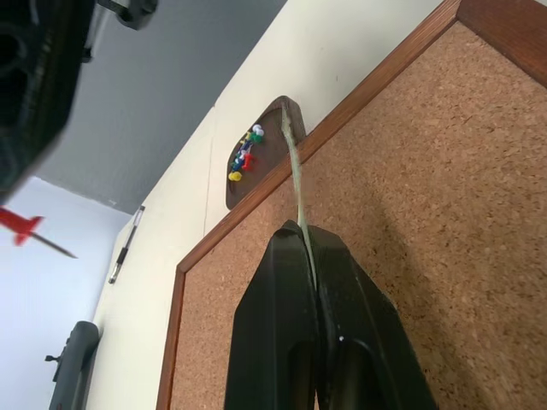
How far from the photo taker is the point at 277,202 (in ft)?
0.714

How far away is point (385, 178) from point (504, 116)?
1.95 inches

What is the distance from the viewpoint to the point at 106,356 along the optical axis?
432 mm

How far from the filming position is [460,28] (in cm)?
14.9

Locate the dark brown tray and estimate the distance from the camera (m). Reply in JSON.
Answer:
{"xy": [268, 152], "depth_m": 0.264}

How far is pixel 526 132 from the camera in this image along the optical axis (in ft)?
0.352

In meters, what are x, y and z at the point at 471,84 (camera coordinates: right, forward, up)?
(0.079, 0.132, 0.049)

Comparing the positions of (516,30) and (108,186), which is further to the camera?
(108,186)

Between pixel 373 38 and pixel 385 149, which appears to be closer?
pixel 385 149

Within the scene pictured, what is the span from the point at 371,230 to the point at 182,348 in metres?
0.172

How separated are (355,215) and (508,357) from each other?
79 mm

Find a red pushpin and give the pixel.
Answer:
[25,227]

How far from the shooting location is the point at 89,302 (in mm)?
614

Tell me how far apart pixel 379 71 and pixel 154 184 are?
0.634m

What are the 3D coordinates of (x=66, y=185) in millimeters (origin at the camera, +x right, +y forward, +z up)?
(-451, 721, 46)

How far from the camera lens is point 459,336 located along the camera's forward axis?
9.9 cm

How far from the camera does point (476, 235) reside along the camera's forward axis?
107 mm

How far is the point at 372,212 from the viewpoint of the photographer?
147 mm

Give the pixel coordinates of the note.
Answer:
(296, 184)

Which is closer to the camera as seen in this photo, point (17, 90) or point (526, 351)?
point (17, 90)
